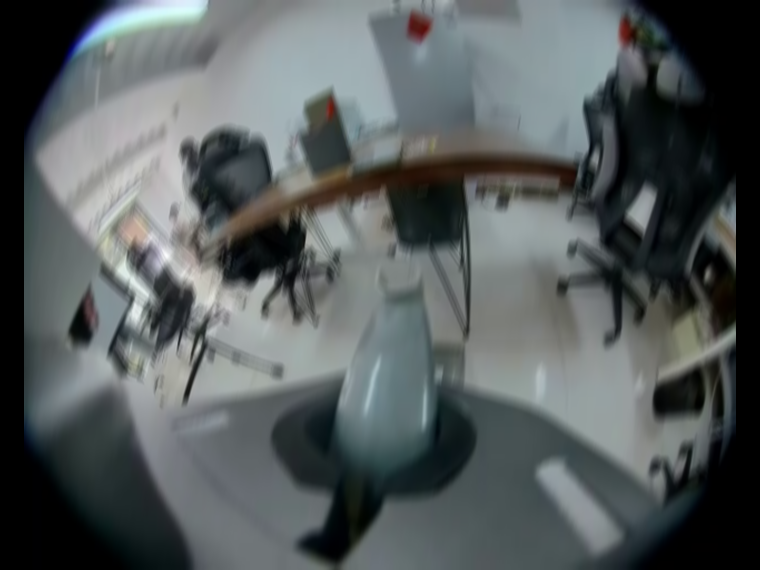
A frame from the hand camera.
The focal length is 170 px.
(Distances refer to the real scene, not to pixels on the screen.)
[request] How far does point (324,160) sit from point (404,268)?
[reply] 0.872 meters
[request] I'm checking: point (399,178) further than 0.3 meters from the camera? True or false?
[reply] False
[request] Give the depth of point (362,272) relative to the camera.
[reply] 1.186 meters
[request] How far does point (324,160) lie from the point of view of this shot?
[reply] 0.283 meters
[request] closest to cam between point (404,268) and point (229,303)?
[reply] Point (404,268)
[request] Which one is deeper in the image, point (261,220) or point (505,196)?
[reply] Point (505,196)
